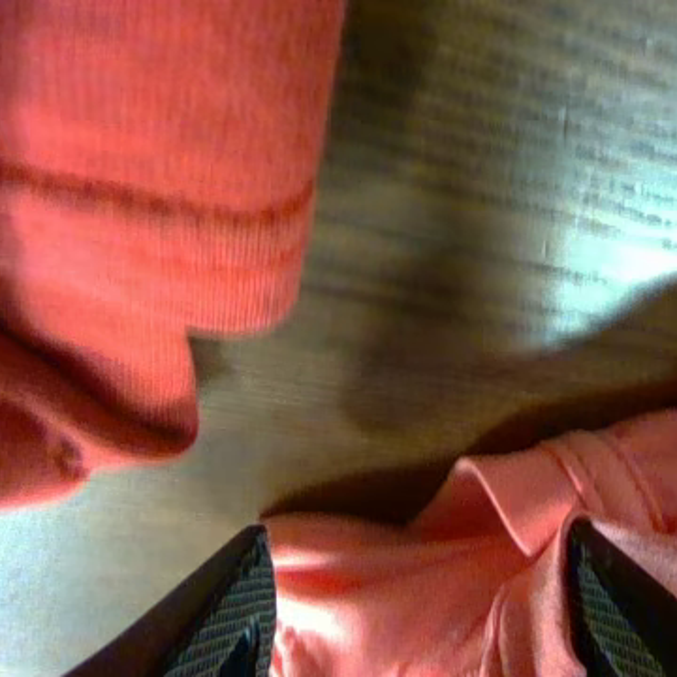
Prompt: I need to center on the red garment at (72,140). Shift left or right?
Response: left

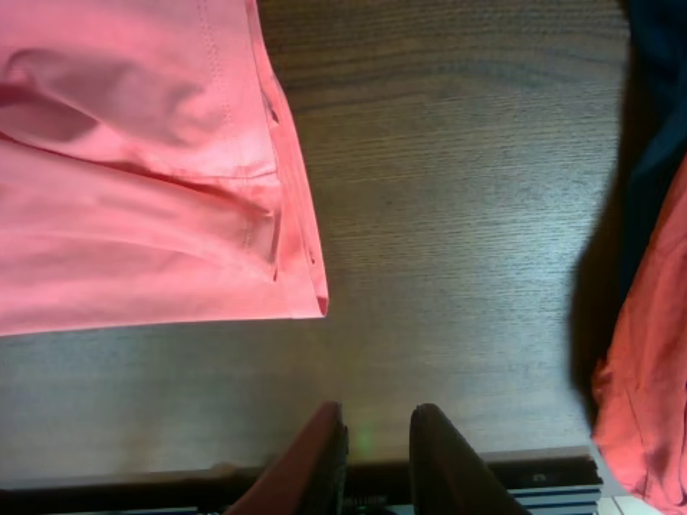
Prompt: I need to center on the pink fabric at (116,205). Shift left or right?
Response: left

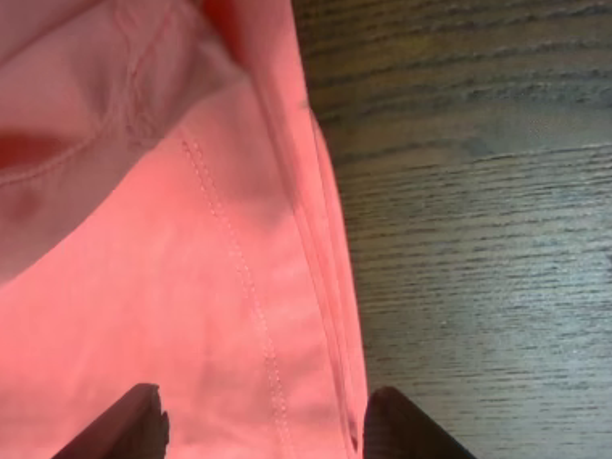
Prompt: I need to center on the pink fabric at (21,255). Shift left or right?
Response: left

